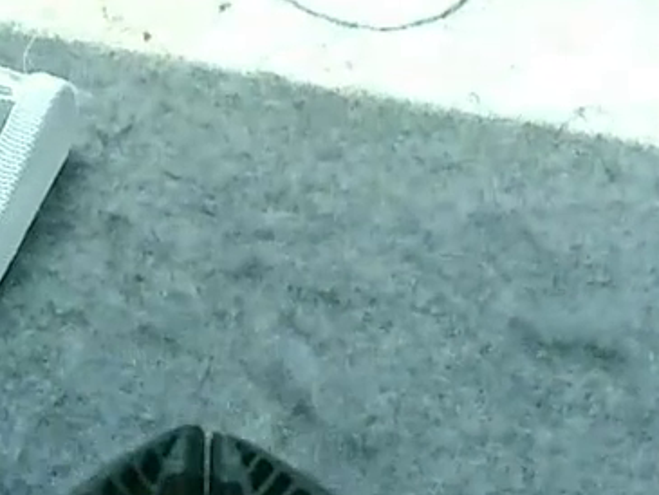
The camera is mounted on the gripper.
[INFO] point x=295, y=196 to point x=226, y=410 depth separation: 4 cm
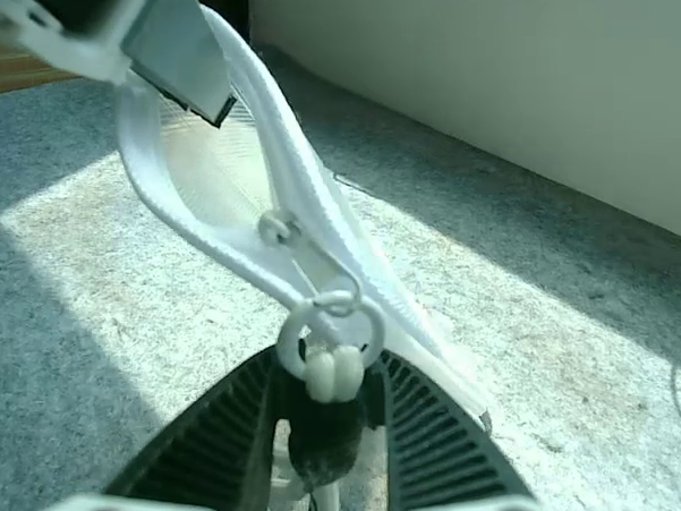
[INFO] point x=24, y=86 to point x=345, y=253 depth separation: 45 cm
